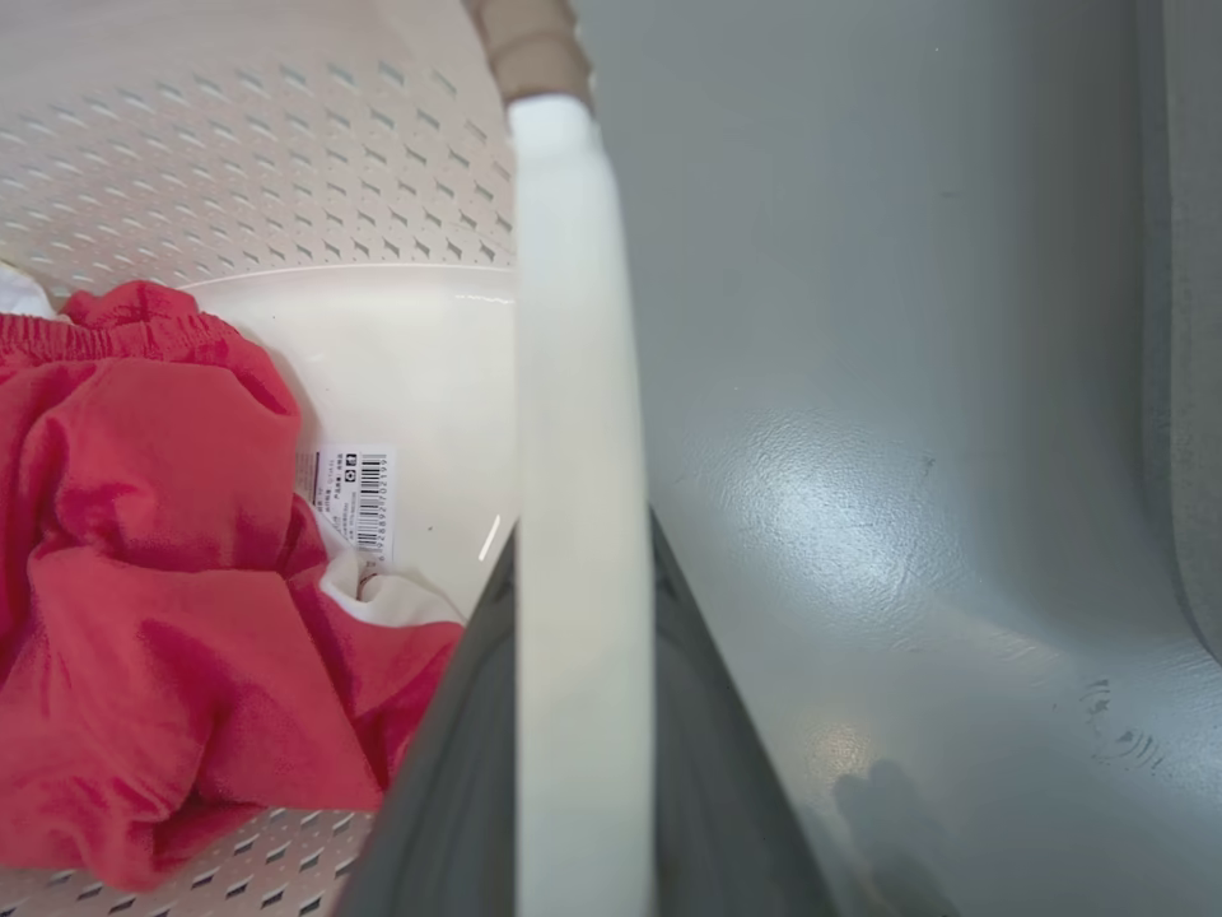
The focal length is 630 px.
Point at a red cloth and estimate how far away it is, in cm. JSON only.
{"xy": [98, 683], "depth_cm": 14.4}
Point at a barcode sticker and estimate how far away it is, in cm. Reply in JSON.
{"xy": [341, 473], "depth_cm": 22.6}
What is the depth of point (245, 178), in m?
0.17
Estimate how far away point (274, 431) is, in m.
0.20
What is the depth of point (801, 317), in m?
0.21
